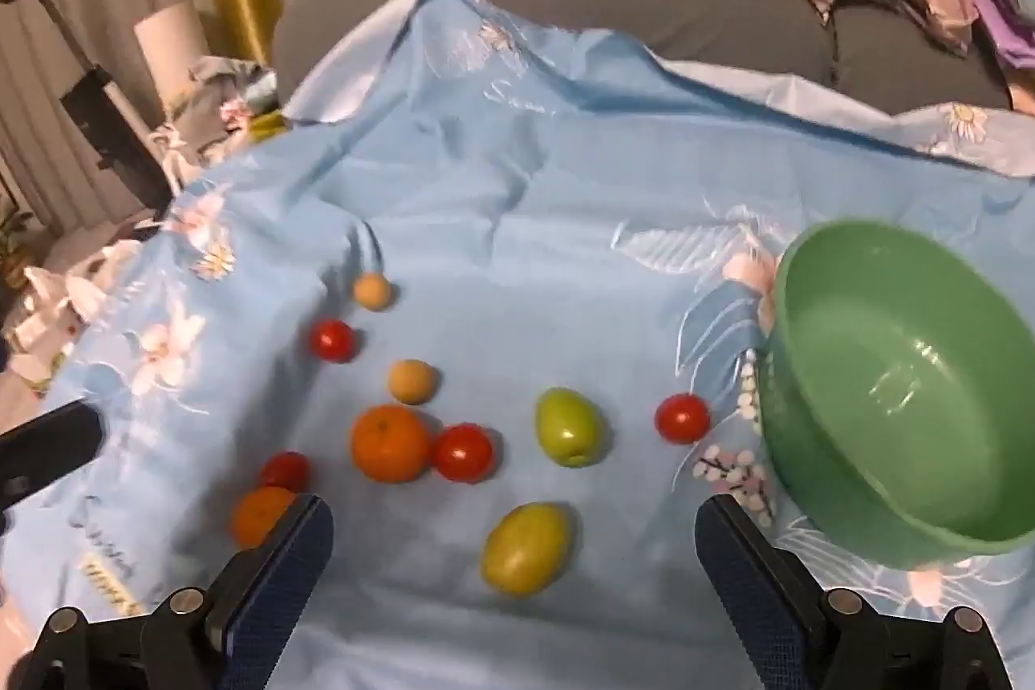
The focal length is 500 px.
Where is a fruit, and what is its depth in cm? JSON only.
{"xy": [390, 444], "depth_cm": 24.0}
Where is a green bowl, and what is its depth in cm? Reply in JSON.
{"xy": [911, 404], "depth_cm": 24.0}
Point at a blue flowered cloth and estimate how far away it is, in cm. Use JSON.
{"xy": [582, 212], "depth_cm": 36.1}
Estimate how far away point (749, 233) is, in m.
0.311
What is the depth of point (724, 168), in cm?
41.5
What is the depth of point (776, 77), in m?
0.436
